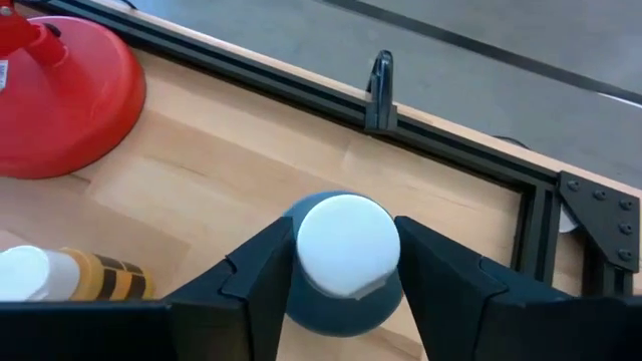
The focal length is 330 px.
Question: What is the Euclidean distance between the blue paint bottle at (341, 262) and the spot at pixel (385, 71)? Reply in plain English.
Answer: The actual distance between the blue paint bottle at (341, 262) and the spot at pixel (385, 71) is close to 20.9cm.

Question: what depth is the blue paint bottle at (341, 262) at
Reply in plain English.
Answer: Judging by eye, the blue paint bottle at (341, 262) is 8.3cm from the camera.

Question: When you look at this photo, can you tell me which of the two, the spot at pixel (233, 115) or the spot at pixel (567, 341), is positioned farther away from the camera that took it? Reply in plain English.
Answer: Checking the spot at pixel (233, 115) against the spot at pixel (567, 341), the farther from the camera turns out to be the spot at pixel (233, 115).

